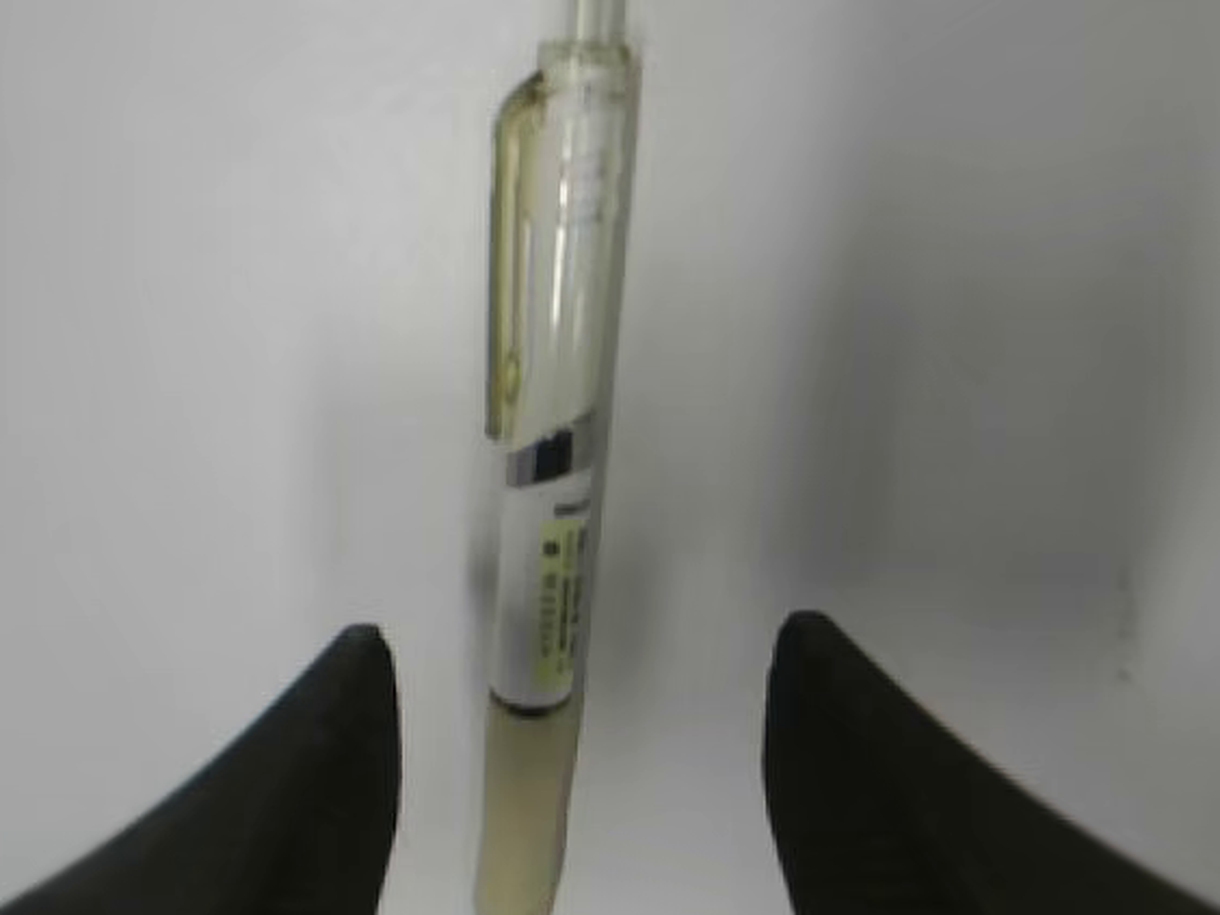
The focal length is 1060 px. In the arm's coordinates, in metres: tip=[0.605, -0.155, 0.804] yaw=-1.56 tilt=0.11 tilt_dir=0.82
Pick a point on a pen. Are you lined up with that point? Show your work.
Pen: pixel (544, 576)
Spot straight below the gripper: (594, 620)
Error right in the image ≈ -0.006 m
Error up in the image ≈ 0.006 m
Image right, in the arm's axes = (cos(yaw), sin(yaw)) = (cos(-1.56), sin(-1.56)) = (0.011, -1.000)
Image up, in the arm's axes = (-sin(yaw), cos(yaw)) = (1.000, 0.011)
Move = error right × image right + error up × image up = -0.006 × (0.011, -1.000) + 0.006 × (1.000, 0.011) = (0.006, 0.006) m
New position = tip + move = (0.605, -0.155) + (0.006, 0.006) = (0.611, -0.149) m
Distance to move = √(0.006² + 0.006²) = 0.008 m
Lined up (within 0.02 m)? 0.008 < 0.02, so yes
